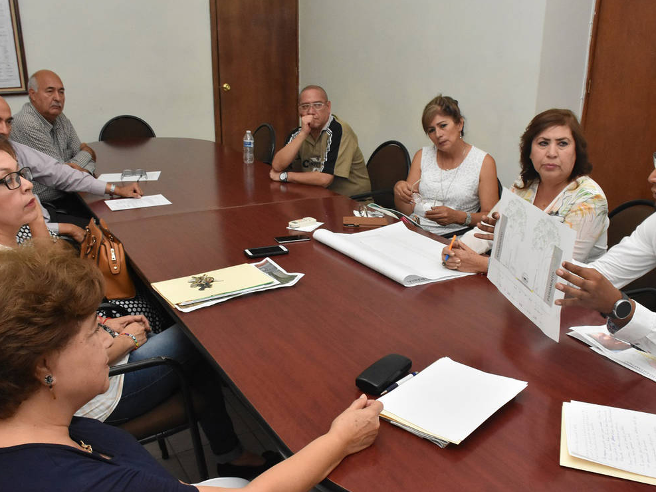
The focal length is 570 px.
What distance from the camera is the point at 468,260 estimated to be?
6.32 feet

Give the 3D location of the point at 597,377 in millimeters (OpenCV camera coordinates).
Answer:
(623, 303, 1297)

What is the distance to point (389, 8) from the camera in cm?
479

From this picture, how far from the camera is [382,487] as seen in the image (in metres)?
0.97

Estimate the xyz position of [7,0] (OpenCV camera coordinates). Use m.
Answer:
(-2.73, -2.09, 4.97)

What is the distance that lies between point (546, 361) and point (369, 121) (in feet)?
13.7

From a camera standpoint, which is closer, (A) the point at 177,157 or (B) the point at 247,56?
(A) the point at 177,157

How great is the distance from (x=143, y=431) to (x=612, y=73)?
3.36 m

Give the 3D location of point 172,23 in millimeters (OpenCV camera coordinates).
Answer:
(-1534, -2194, 5715)

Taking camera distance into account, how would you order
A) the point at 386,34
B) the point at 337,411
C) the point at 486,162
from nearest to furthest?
the point at 337,411
the point at 486,162
the point at 386,34

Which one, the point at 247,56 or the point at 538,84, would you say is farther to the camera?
the point at 247,56

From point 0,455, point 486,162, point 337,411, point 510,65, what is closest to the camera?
point 0,455

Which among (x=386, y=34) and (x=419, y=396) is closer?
(x=419, y=396)

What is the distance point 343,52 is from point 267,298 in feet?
14.2

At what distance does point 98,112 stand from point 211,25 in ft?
4.74

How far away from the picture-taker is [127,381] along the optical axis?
5.20 ft

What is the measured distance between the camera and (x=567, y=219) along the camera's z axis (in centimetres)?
220

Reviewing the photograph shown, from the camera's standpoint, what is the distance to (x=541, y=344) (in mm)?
1449

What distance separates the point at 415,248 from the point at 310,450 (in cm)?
123

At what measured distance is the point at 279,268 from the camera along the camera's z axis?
1.97m

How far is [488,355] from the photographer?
4.59 feet

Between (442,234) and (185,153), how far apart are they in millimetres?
2184

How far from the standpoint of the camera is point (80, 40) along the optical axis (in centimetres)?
533
